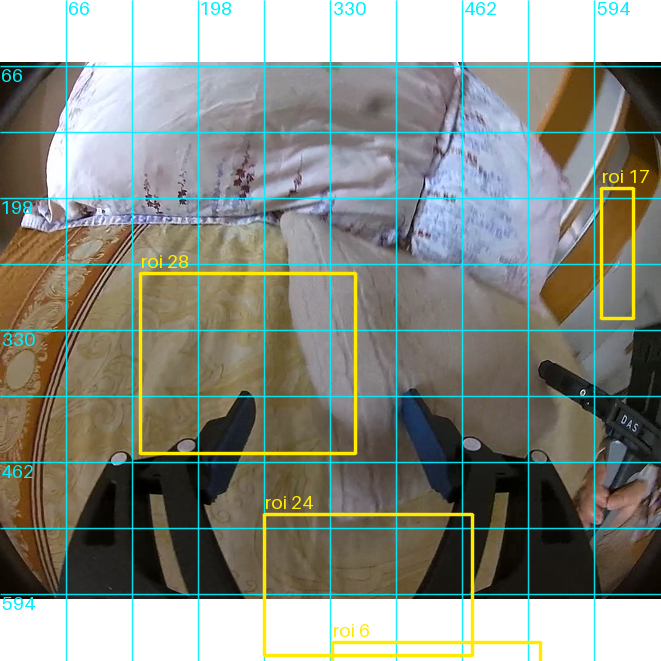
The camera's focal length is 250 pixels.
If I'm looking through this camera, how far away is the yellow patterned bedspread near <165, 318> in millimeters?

~160 millimeters

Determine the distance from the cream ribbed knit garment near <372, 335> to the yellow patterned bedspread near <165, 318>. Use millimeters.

~147 millimeters

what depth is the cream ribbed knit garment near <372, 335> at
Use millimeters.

~136 millimeters

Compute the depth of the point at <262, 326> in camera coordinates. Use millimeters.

~181 millimeters

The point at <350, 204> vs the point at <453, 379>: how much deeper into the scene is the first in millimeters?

~111 millimeters

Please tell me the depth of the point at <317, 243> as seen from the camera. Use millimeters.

~177 millimeters

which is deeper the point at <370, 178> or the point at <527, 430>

the point at <370, 178>

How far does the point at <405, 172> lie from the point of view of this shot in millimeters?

~270 millimeters

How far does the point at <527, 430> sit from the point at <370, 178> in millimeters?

~299 millimeters

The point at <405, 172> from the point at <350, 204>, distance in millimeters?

~97 millimeters

